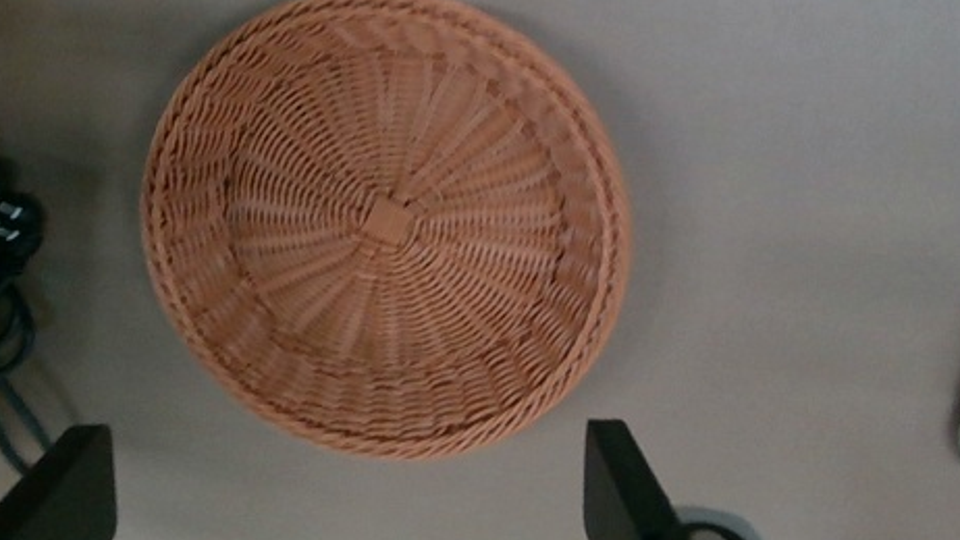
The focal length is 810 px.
The empty basket at 385,221 — how far ahead of the fingertips along the approach axis (m)? No need to be exact. Leave out the unit.
=> 0.35
Please say if the empty basket at 385,221 is on the left or right of the tool.
=> left
